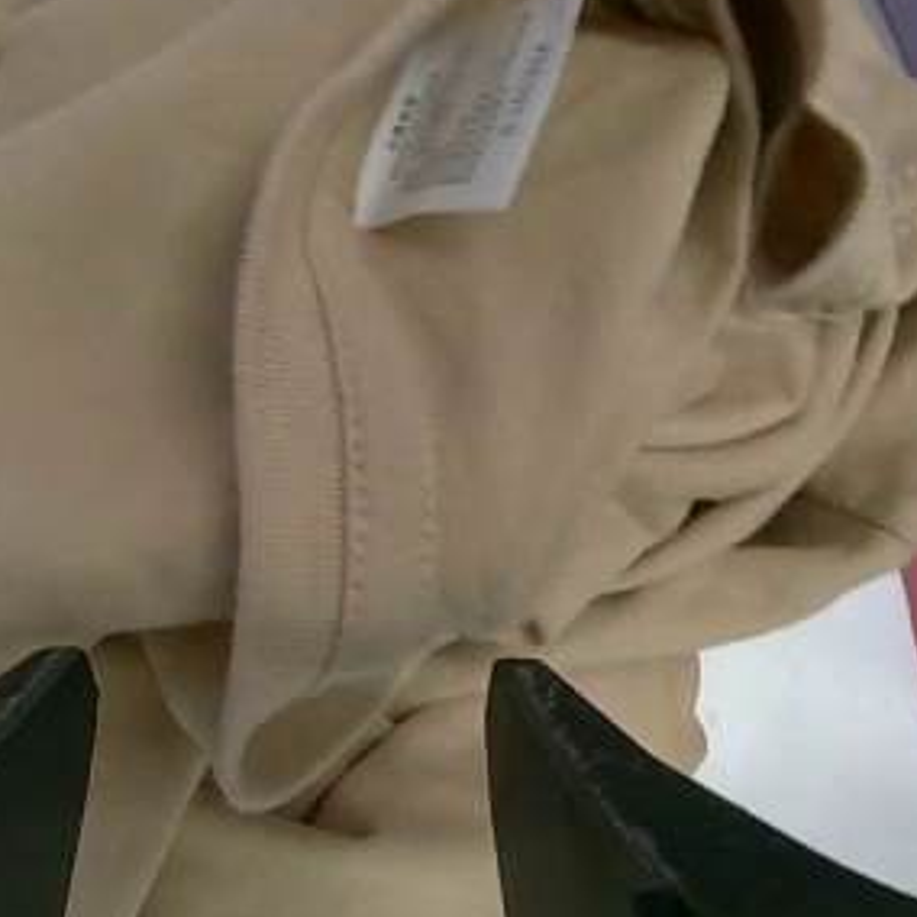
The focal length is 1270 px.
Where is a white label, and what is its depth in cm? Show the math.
Location: (460, 127)
Edge pixels: (402, 69), (541, 123)
Apparent span = √((541 − 402)² + (123 − 69)²) = 149 px
True span ≈ 1.8 cm
Distance from the camera = focal length × true span ÷ apparent span = 1270 × 1.8 ÷ 149 = 15.3 cm
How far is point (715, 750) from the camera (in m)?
0.341
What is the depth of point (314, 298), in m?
0.149
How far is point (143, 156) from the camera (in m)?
0.161
